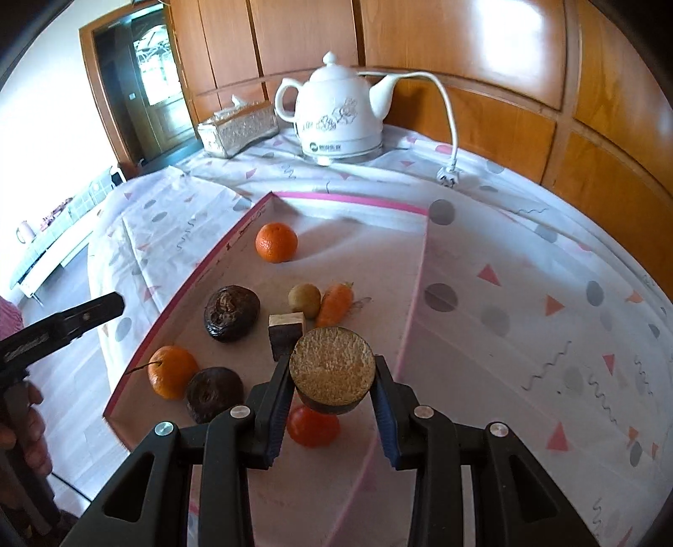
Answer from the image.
<question>Find the depth of the tissue box located at (x=237, y=128). Give it in m.</question>
<answer>Roughly 0.472 metres.</answer>
<question>Say the depth of the shallow pink-rimmed box located at (x=336, y=197). Give it in m.</question>
<answer>Around 0.271 metres.</answer>
<question>Given 0.3 metres, is the smaller dark fruit located at (x=214, y=393) nearer the camera than that? (Y/N)</question>
<answer>Y</answer>
<question>The spot at (x=195, y=479) and the large wrinkled dark fruit located at (x=231, y=314): which of them is farther from the lens?</question>
<answer>The large wrinkled dark fruit located at (x=231, y=314) lies farther out.</answer>
<question>distance the small carrot located at (x=334, y=303) and the large wrinkled dark fruit located at (x=231, y=314)
Give it in m.</question>
<answer>They're about 0.077 metres apart.</answer>
<question>How far off is the white kettle located at (x=336, y=118) from whoever took this picture in m?</question>
<answer>It's about 0.327 metres away.</answer>
